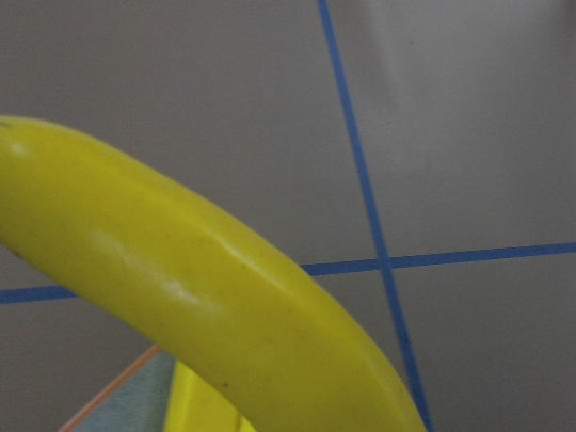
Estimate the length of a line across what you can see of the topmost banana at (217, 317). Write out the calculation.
True size ≈ 3.1 cm
Opposite edges: (180, 360), (276, 250)
Size in pixels = √((276 - 180)² + (360 - 250)²) = 146 px
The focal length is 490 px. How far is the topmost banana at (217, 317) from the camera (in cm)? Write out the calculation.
Depth = focal length × true size / size in pixels = 490 × 3.1 / 146 = 10.4 cm
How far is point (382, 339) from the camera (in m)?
0.381
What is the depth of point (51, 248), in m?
0.096
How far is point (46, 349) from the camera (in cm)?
34.4
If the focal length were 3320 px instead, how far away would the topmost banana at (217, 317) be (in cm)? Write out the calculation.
Depth = focal length × true size / size in pixels = 3320 × 3.1 / 146 = 70.5 cm
